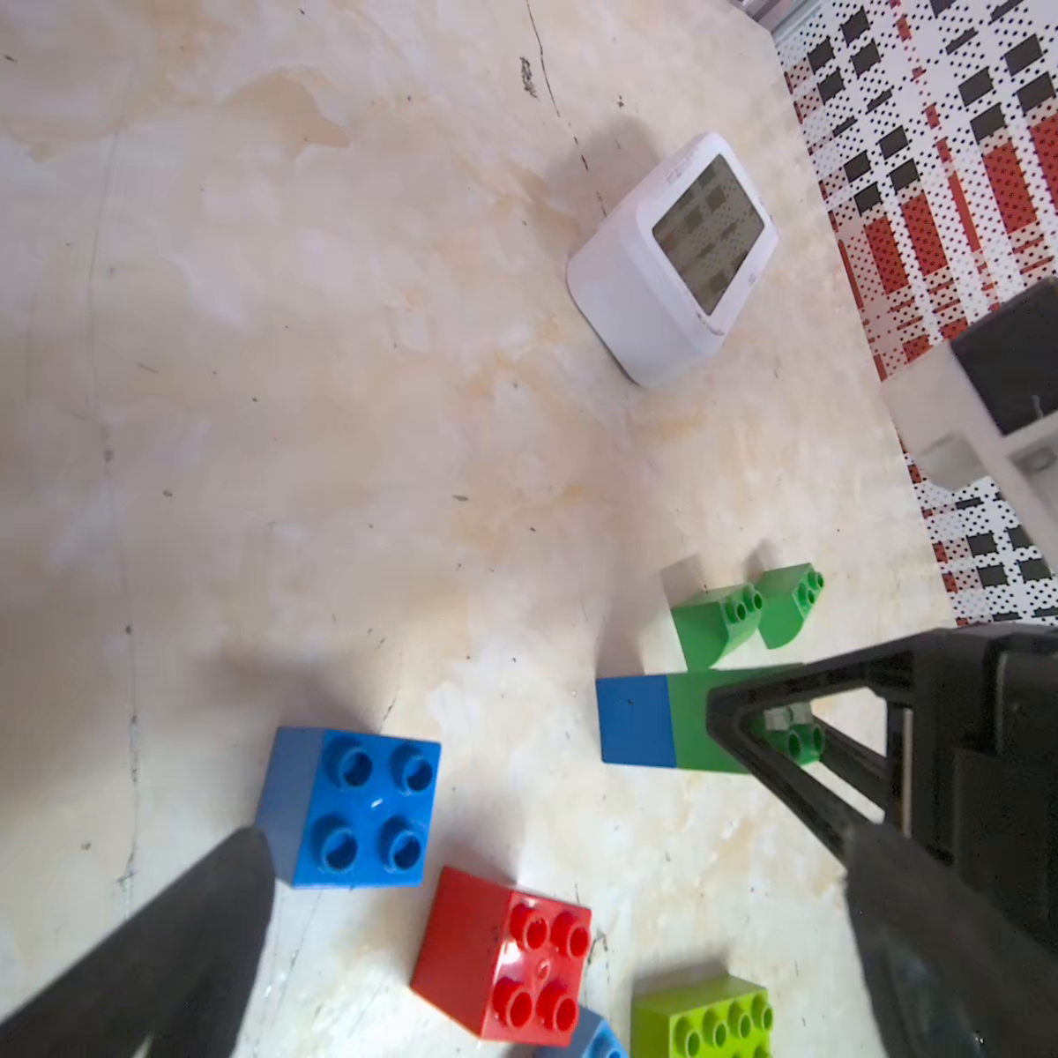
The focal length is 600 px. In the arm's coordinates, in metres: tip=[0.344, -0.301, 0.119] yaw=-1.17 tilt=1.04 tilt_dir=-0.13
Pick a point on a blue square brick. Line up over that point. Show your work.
Blue square brick: at (593, 1026)
Going straight down, the gripper lands at: (381, 831)
Error right in the image ≈ 0.093 m
Error up in the image ≈ -0.061 m
Image right, in the arm's axes = (cos(yaw), sin(yaw)) = (cos(-1.17), sin(-1.17)) = (0.390, -0.921)
Image up, in the arm's axes = (-sin(yaw), cos(yaw)) = (0.921, 0.390)
Move = error right × image right + error up × image up = 0.093 × (0.390, -0.921) + (-0.061) × (0.921, 0.390) = (-0.020, -0.109) m
New position = tip + move = (0.344, -0.301) + (-0.020, -0.109) = (0.324, -0.410) m
Length of the move = √((-0.020)² + (-0.109)²) = 0.111 m
Lined up before moving (within 0.02 m)? 0.111 ≥ 0.02, so no
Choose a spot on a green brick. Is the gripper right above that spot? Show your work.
Green brick: at (711, 1019)
Going straight down, the gripper lands at: (381, 831)
Error right in the image ≈ 0.152 m
Error up in the image ≈ -0.070 m
Image right, in the arm's axes = (cos(yaw), sin(yaw)) = (cos(-1.17), sin(-1.17)) = (0.390, -0.921)
Image up, in the arm's axes = (-sin(yaw), cos(yaw)) = (0.921, 0.390)
Move = error right × image right + error up × image up = 0.152 × (0.390, -0.921) + (-0.070) × (0.921, 0.390) = (-0.005, -0.167) m
New position = tip + move = (0.344, -0.301) + (-0.005, -0.167) = (0.339, -0.468) m
Length of the move = √((-0.005)² + (-0.167)²) = 0.167 m
Lined up (within 0.02 m)? 0.167 ≥ 0.02, so no
